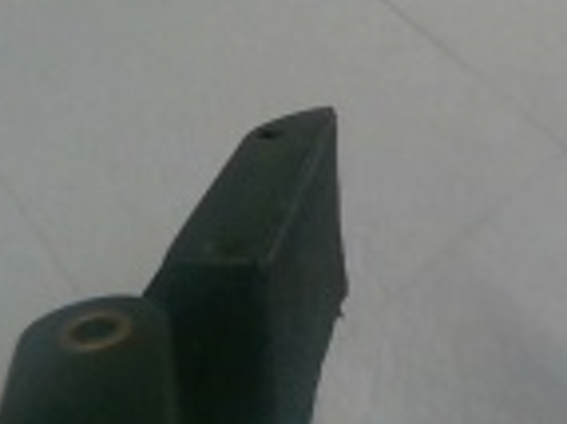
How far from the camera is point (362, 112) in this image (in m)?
0.188

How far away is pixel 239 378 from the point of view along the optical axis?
0.253 feet

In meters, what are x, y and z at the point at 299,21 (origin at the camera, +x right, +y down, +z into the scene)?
(0.004, -0.046, 0.207)

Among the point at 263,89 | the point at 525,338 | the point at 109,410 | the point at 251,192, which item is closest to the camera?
the point at 109,410

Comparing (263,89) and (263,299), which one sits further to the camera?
(263,89)

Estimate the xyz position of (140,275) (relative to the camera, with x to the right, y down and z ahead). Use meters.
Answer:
(-0.027, 0.012, 0.182)

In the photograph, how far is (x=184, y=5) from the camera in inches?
8.60

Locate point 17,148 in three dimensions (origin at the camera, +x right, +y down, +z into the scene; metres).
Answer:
(-0.057, -0.015, 0.207)

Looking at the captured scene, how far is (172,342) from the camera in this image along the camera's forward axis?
0.229ft

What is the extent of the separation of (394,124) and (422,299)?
0.041 metres

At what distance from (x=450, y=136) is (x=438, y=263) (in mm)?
30

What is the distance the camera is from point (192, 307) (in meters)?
0.076

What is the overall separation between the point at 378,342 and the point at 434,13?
3.19 inches

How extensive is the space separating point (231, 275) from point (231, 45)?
141mm

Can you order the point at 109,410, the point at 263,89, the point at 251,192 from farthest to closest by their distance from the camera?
the point at 263,89 → the point at 251,192 → the point at 109,410

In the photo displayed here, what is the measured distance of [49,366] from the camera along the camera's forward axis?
0.069 metres

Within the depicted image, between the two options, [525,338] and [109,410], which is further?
[525,338]

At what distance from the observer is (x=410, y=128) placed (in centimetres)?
18.3

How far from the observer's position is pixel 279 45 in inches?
8.04

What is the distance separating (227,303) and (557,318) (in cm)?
9.7

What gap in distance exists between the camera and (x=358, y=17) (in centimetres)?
20.3

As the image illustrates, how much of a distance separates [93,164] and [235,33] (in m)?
0.044

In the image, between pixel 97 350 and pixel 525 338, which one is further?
pixel 525 338
